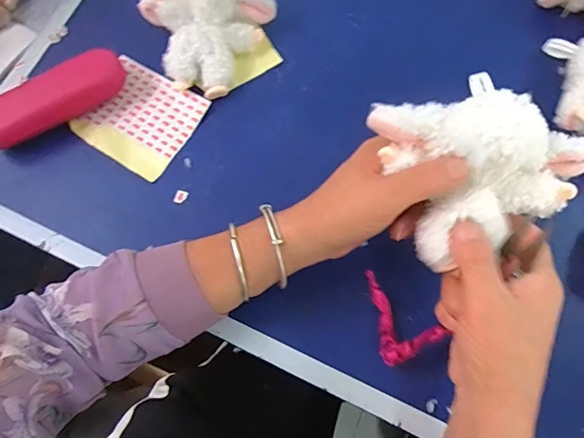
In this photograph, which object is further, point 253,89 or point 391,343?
point 253,89

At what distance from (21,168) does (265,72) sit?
0.263 metres

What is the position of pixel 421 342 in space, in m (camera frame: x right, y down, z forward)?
(0.100, 0.095, 0.318)

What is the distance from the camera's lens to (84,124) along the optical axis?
443 millimetres

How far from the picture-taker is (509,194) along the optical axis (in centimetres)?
28.3

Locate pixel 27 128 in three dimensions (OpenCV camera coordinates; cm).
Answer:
(-25.5, -8.6, 42.3)

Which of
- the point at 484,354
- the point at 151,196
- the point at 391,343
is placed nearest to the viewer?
the point at 484,354

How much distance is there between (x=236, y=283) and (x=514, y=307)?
0.628 feet

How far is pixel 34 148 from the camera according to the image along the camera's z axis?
436 mm

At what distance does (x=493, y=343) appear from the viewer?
9.68 inches

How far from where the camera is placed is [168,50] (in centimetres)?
43.5

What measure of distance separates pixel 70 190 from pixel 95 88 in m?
0.103

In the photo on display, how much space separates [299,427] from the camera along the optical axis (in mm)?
496

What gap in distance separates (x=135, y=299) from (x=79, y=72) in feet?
0.799

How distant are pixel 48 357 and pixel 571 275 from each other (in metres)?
0.419

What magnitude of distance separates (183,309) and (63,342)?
8.6 centimetres

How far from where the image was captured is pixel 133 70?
457mm

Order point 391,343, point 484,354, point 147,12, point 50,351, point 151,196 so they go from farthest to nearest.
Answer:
point 147,12, point 151,196, point 391,343, point 50,351, point 484,354

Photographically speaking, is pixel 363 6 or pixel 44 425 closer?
pixel 44 425

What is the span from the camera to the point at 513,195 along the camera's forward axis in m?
0.282

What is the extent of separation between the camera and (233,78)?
444mm

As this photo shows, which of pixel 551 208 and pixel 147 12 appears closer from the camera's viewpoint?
pixel 551 208

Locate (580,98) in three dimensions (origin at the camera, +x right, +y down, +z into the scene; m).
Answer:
(0.250, -0.103, 0.370)
